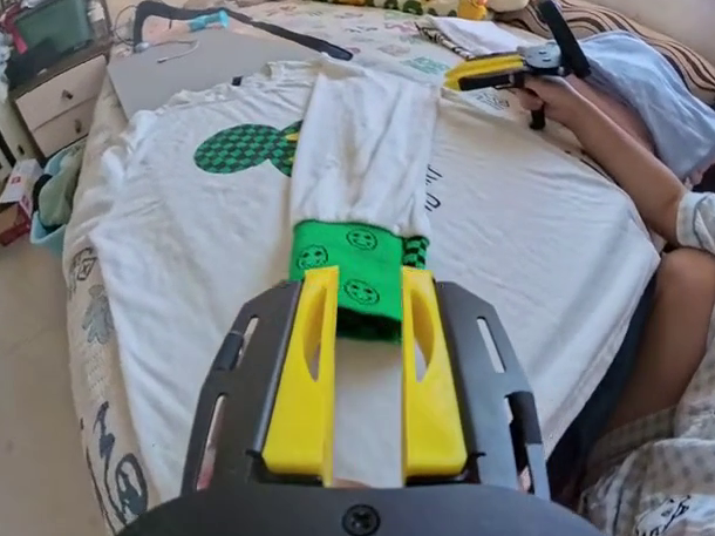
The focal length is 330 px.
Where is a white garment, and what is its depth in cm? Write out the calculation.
Location: (363, 151)
Edges: (297, 142), (429, 156)
Size in the image = √((429 − 297)² + (156 − 142)²) = 133 px
True size ≈ 18.5 cm
Depth = focal length × true size ÷ size in the image = 330 × 18.5 ÷ 133 = 45.9 cm
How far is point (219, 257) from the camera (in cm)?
31.5
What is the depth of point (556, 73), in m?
0.45
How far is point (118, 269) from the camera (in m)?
0.30
